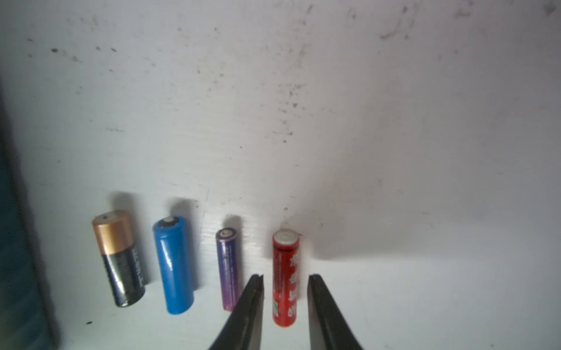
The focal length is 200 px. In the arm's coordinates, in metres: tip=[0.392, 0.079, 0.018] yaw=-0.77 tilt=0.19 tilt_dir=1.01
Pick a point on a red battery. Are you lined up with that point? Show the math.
Red battery: at (285, 257)
Where the gripper would land: (281, 283)
Gap right in the image ≈ 0.002 m
Gap up in the image ≈ 0.015 m
Image right, in the arm's axes = (cos(yaw), sin(yaw)) = (cos(-0.77), sin(-0.77)) = (0.718, -0.696)
Image up, in the arm's axes = (-sin(yaw), cos(yaw)) = (0.696, 0.718)
Move = gap right × image right + gap up × image up = 0.002 × (0.718, -0.696) + 0.015 × (0.696, 0.718) = (0.012, 0.009) m
New position = tip + move = (0.392, 0.079) + (0.012, 0.009) = (0.404, 0.088) m
Length of the move = √(0.012² + 0.009²) = 0.015 m
Lined up (within 0.02 m)? 0.015 < 0.02, so yes
